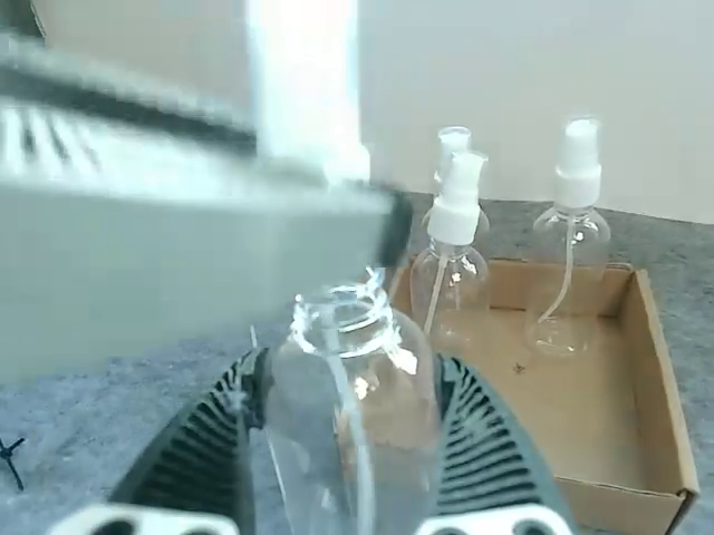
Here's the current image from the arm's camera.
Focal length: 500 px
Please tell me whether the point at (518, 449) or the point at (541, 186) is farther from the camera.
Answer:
the point at (541, 186)
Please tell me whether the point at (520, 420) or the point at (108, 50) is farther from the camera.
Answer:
the point at (108, 50)
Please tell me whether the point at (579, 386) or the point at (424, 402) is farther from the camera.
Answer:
the point at (579, 386)
